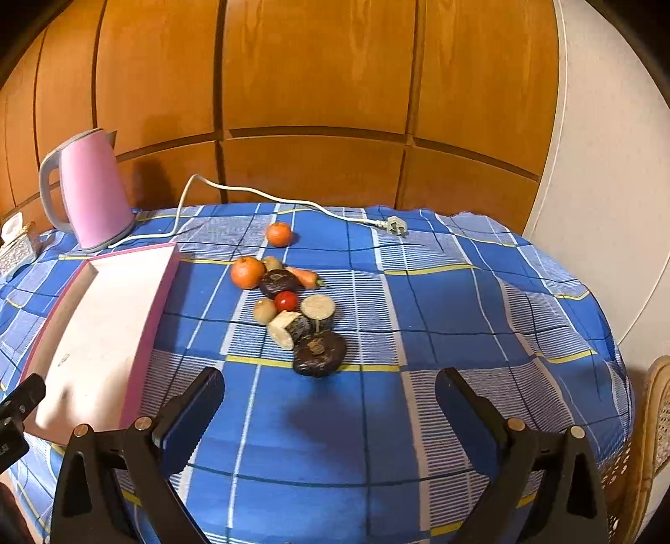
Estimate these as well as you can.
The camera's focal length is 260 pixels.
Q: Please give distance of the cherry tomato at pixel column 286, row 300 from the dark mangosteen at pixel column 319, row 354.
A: ~8.2 cm
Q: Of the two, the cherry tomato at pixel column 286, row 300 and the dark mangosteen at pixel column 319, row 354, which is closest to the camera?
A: The dark mangosteen
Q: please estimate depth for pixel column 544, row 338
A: ~25.3 cm
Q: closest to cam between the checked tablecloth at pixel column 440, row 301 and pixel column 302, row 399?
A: Pixel column 302, row 399
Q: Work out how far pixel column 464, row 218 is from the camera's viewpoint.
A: ~51.5 cm
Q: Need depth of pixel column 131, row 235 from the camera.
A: ~39.8 cm
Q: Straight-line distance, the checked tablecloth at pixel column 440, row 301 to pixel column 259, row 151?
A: ~43.7 cm
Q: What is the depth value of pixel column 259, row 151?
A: ~45.5 cm
